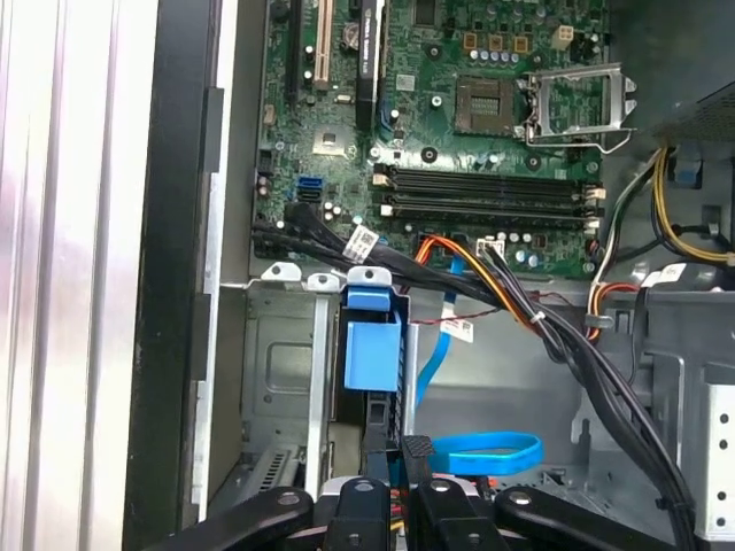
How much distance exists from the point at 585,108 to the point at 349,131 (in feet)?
0.561

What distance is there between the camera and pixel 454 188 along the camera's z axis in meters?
0.314

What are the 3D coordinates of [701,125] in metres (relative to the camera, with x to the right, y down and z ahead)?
(0.205, -0.096, 0.275)

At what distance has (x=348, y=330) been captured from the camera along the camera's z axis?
17.6 centimetres

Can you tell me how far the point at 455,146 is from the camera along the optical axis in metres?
0.324

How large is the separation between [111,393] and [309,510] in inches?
11.27

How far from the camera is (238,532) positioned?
0.305ft

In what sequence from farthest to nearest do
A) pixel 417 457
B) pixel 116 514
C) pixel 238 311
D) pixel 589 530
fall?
pixel 116 514, pixel 238 311, pixel 417 457, pixel 589 530

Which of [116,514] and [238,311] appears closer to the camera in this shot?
[238,311]

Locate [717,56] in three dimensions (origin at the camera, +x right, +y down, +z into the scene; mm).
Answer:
(182, -117, 234)

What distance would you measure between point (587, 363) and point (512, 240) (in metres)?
0.101

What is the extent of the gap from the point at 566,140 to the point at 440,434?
0.231 metres

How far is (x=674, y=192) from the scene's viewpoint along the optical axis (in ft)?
1.109

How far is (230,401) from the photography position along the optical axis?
0.937 feet

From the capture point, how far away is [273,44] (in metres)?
0.321

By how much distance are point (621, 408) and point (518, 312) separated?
0.073 meters

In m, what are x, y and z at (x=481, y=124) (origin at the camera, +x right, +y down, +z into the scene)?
(0.083, -0.112, 0.323)

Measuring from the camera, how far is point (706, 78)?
241 millimetres

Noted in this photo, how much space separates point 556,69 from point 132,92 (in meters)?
0.312

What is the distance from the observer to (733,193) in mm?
338

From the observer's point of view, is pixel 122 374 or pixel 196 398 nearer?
pixel 196 398

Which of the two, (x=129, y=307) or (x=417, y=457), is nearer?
(x=417, y=457)

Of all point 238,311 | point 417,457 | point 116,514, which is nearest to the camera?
point 417,457
